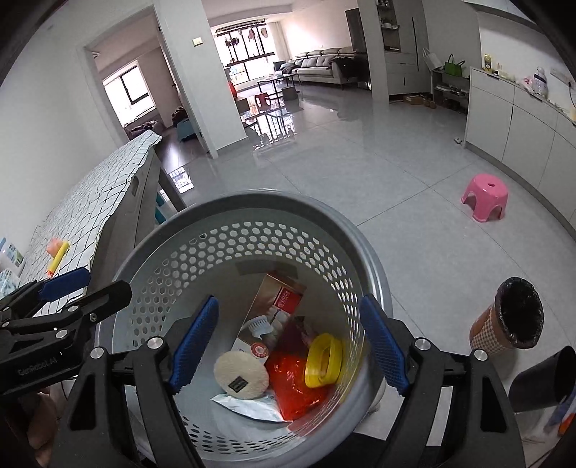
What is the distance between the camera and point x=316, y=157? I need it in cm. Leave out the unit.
168.6
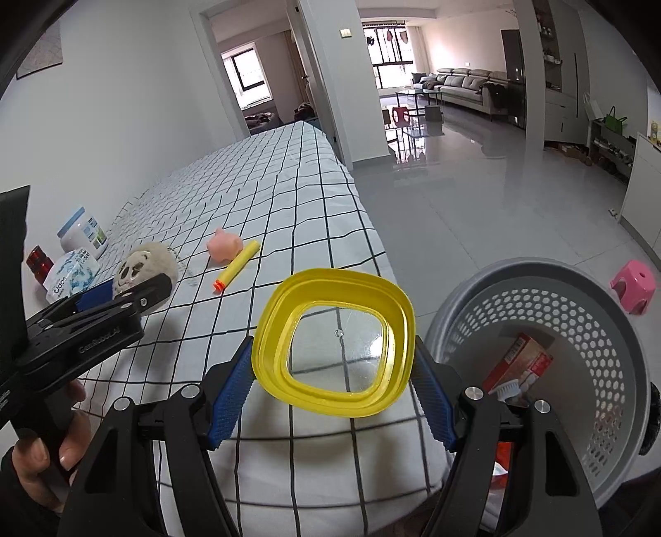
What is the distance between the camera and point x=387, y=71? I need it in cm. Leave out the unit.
449.1
